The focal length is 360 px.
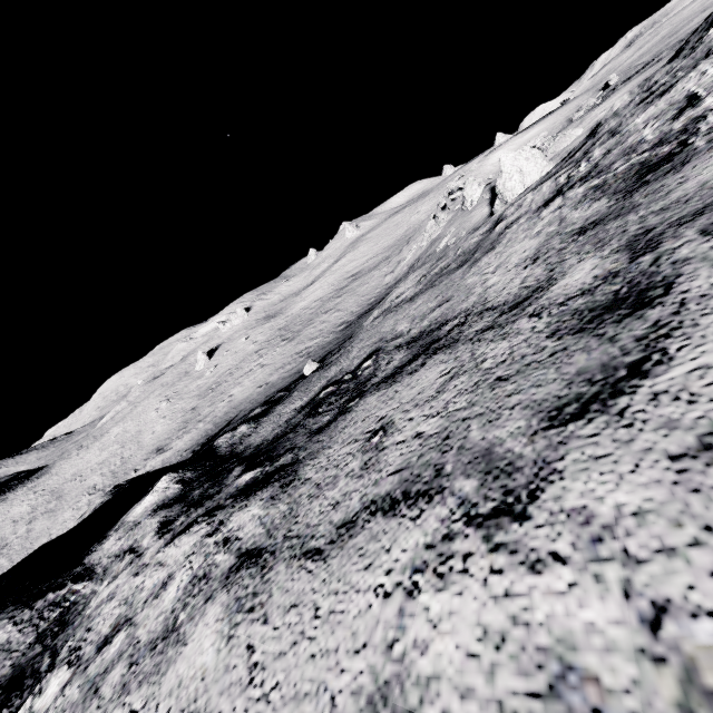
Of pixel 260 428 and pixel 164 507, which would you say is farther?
pixel 260 428

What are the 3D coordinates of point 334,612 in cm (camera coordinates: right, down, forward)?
(-8, 91, 127)

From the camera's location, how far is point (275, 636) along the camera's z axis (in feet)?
4.44

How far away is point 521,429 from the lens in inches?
54.9

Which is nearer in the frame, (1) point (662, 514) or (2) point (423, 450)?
(1) point (662, 514)

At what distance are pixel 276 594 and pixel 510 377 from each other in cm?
145

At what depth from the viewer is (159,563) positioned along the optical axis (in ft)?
8.64

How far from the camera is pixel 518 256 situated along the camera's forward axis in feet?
10.3

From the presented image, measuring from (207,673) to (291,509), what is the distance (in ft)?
2.70

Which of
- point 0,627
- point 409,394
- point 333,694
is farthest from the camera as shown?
point 0,627

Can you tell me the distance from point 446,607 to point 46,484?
76602mm

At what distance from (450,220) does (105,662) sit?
33058 mm

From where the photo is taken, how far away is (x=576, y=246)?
2.48 meters

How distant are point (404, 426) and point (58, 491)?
6759cm

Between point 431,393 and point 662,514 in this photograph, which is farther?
point 431,393

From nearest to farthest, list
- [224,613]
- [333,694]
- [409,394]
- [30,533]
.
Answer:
1. [333,694]
2. [224,613]
3. [409,394]
4. [30,533]

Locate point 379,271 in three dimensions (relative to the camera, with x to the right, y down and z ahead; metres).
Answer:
(2.60, -9.69, 40.53)

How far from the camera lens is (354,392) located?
3.46m

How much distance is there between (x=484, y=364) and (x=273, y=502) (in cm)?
159

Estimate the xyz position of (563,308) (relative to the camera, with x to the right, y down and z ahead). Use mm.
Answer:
(1128, -264, 1945)

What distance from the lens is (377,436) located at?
2.19 meters

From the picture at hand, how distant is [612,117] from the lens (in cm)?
410

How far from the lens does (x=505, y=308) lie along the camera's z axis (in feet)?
8.30
